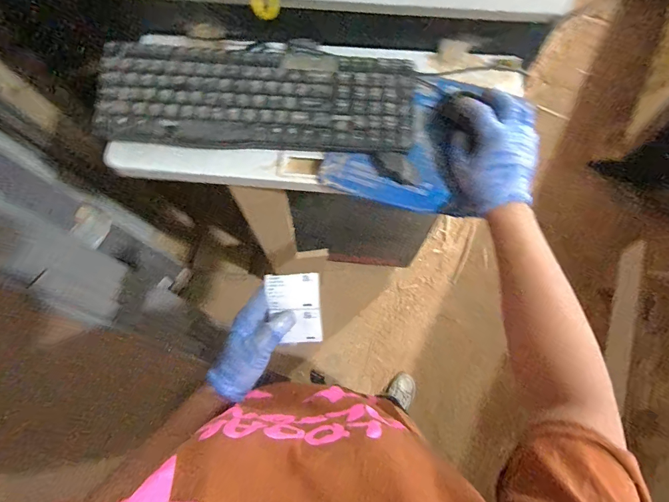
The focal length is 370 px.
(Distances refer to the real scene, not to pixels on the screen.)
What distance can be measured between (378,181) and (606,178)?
1555mm

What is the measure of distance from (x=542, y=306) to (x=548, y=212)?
1.647m

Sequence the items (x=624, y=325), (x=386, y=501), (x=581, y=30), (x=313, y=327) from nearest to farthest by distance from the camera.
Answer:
(x=386, y=501) < (x=313, y=327) < (x=624, y=325) < (x=581, y=30)

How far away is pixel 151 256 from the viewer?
1394mm

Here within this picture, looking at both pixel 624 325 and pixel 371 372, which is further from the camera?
pixel 371 372

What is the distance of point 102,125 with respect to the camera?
18.10 inches

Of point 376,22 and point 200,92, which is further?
point 376,22

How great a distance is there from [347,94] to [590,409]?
0.426m

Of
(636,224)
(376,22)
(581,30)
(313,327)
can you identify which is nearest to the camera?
(313,327)

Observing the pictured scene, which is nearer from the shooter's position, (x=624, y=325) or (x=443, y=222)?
(x=624, y=325)

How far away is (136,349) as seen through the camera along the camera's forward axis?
877 mm

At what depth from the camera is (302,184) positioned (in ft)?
1.545

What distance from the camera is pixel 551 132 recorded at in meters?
1.847

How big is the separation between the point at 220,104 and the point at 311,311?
0.279 metres

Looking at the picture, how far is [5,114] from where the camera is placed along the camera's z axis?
43.48 inches

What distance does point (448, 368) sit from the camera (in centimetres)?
151.7

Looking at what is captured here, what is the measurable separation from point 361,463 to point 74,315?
2.449 ft

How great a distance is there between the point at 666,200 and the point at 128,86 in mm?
1614

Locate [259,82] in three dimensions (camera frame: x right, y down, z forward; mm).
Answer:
(-95, -213, 466)

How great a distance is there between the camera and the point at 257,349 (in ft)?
1.341

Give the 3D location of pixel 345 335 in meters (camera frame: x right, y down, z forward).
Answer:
(0.047, 0.348, 1.513)

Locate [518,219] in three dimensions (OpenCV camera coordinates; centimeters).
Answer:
(20.9, -3.6, 42.0)

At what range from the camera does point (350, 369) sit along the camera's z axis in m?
1.485
